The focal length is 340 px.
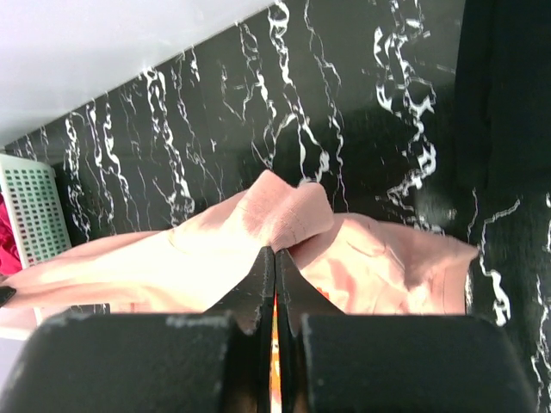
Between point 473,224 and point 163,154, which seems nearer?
point 473,224

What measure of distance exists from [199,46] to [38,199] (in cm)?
42.3

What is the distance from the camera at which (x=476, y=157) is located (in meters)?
0.29

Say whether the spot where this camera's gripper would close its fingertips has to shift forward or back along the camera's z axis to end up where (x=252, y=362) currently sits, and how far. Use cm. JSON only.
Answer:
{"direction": "back", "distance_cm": 9.8}

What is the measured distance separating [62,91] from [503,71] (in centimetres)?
55.9

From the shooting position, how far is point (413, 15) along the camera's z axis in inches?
12.13

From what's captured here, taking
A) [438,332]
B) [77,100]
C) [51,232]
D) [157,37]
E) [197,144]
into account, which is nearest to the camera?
[438,332]

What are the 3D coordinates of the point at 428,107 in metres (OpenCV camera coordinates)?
(0.140, -0.097, 0.315)

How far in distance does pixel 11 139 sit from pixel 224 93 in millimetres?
575

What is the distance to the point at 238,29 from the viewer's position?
40.2 cm

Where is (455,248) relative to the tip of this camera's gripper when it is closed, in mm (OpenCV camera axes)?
(165, 16, 160)

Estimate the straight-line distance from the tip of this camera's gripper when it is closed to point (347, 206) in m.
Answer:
0.24

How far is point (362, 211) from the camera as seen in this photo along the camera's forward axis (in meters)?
0.36

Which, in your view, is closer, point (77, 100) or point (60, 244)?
point (77, 100)

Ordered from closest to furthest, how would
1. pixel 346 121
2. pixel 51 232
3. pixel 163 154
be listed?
pixel 346 121 < pixel 163 154 < pixel 51 232

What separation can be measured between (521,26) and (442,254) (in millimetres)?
191

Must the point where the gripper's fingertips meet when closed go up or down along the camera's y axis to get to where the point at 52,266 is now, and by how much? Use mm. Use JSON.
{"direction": "down", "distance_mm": 58}

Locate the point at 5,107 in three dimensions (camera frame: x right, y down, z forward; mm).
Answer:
(-422, -159, 515)

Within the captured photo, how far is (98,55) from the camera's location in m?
0.41

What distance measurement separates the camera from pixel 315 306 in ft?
0.27

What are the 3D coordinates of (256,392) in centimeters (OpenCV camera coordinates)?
(-0.4, 3.4, 6.3)

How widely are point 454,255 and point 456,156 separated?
0.302ft

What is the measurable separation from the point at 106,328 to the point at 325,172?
35.4 cm

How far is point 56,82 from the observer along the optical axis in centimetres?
46.2

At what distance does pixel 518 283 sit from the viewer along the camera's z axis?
11.90 inches

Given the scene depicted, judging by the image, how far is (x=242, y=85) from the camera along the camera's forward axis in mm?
413

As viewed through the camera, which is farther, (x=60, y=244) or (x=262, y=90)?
(x=60, y=244)
